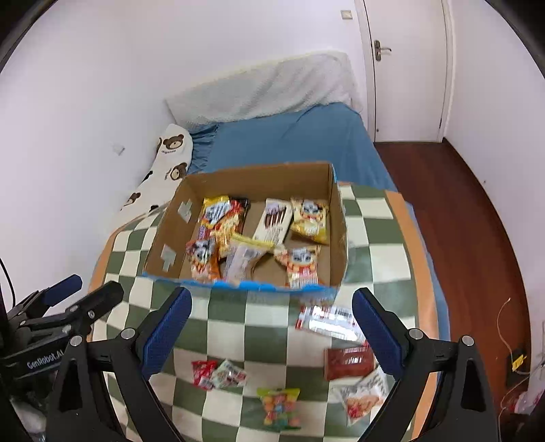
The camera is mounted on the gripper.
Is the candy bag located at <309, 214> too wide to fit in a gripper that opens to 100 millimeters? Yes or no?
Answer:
no
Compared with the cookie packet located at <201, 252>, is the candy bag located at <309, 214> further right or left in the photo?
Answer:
right
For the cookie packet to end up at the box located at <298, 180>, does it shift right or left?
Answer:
right
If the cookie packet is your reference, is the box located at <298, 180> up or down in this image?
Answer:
up
